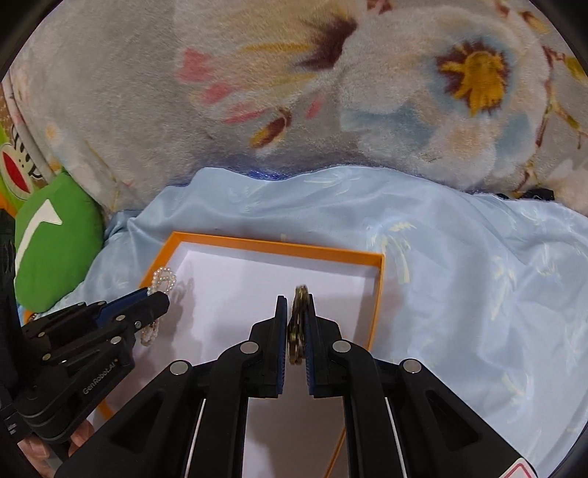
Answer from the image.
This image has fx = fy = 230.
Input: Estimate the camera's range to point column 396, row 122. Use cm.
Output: That's 16.3 cm.
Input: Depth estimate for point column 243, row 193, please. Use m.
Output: 0.205 m from the camera.
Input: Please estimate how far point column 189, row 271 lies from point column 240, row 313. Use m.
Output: About 0.086 m.
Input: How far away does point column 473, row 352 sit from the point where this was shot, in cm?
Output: It's about 10.7 cm away.
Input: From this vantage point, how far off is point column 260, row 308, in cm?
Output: 17.9 cm.
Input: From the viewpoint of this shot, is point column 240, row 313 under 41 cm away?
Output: yes
